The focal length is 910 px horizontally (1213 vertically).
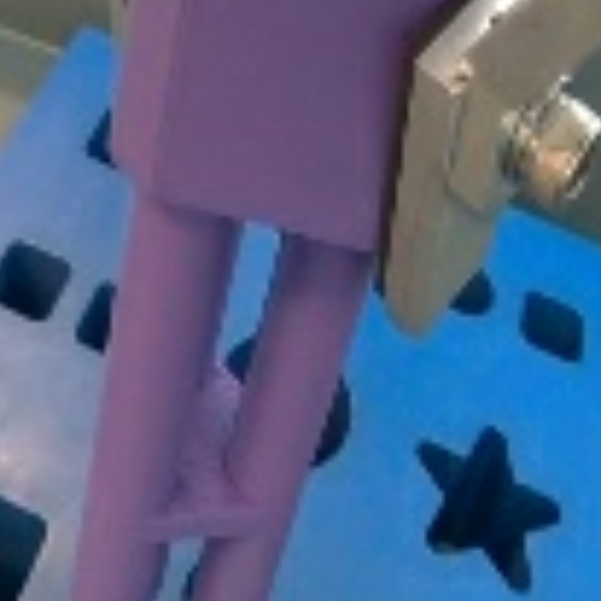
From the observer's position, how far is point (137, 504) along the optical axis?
163 millimetres

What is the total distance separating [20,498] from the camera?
24.9 centimetres

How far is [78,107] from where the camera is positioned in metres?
0.347

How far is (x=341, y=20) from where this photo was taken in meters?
0.118

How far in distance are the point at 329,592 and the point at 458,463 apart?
0.199 ft

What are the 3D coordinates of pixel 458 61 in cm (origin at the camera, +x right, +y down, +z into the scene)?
(1.9, -2.2, 11.3)

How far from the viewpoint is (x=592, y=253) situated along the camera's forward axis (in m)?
0.359

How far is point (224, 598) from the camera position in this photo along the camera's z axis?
0.614 feet

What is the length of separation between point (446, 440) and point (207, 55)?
19.1 cm

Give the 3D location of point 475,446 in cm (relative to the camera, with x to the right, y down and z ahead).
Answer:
(5.6, 3.5, 29.6)

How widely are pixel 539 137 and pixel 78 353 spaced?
0.197 m

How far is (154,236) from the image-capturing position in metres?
0.138

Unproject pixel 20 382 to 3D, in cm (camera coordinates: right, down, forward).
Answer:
(-8.5, 1.9, 27.0)

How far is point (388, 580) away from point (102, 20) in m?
0.271

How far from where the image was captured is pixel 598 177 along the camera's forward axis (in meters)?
0.426

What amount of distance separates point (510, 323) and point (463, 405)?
0.125 ft

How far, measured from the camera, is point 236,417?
17.4 cm

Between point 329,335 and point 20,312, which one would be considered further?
point 20,312

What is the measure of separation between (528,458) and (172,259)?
0.610 ft
